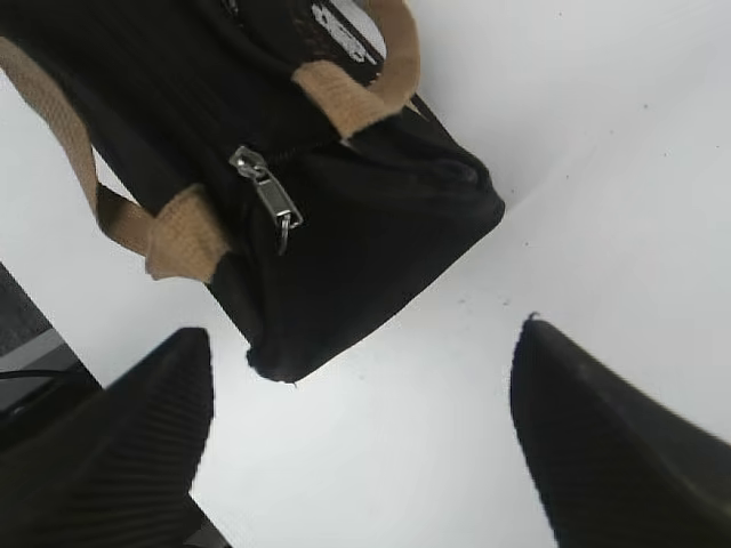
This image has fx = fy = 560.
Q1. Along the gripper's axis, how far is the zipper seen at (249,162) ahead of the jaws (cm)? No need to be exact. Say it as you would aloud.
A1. Twelve centimetres

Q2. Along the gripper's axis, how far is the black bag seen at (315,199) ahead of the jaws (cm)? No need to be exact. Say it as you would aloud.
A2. Eleven centimetres

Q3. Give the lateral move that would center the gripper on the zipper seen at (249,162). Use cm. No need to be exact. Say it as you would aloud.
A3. Four centimetres left

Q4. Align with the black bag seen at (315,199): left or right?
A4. Left

